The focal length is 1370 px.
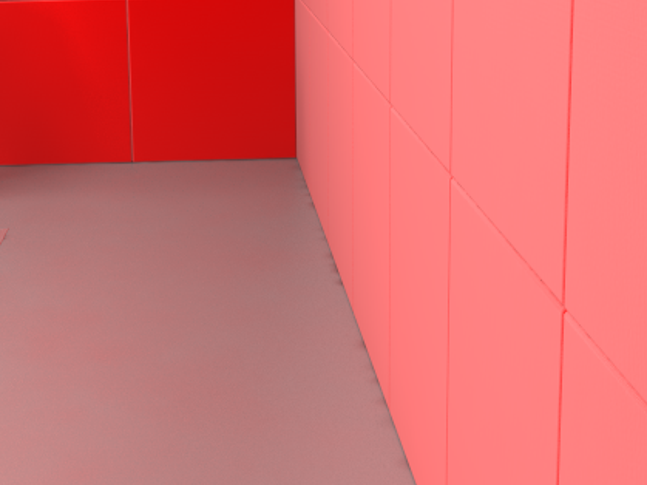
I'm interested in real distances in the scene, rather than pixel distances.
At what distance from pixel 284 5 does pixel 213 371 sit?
1873mm

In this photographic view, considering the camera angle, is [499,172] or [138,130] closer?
[499,172]

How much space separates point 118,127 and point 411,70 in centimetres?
232

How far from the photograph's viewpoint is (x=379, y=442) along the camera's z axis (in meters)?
2.13

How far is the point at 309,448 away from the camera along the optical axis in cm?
211

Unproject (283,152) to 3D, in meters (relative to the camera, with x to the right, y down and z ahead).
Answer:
(-0.12, -0.27, 4.16)

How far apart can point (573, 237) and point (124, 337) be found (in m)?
1.59

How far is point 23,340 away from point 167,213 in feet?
3.25

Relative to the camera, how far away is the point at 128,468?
2.02 meters

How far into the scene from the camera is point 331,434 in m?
2.16

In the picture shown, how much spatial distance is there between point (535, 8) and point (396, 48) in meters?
0.84

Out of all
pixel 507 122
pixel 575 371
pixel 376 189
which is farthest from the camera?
pixel 376 189

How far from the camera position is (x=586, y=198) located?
1.07 m

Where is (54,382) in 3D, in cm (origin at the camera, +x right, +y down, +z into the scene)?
(-47, 24, 236)

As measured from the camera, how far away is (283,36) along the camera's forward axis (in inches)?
160

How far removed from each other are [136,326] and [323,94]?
847 mm

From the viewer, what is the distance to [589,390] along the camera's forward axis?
42.7 inches

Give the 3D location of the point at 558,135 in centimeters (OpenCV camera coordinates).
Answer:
(19, -9, 114)

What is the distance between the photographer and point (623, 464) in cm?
101

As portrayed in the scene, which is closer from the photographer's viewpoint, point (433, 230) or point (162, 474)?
point (433, 230)

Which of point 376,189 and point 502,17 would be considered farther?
point 376,189

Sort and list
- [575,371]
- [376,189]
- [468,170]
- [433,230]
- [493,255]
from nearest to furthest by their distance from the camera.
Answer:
[575,371] < [493,255] < [468,170] < [433,230] < [376,189]

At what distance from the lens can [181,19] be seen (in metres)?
4.02
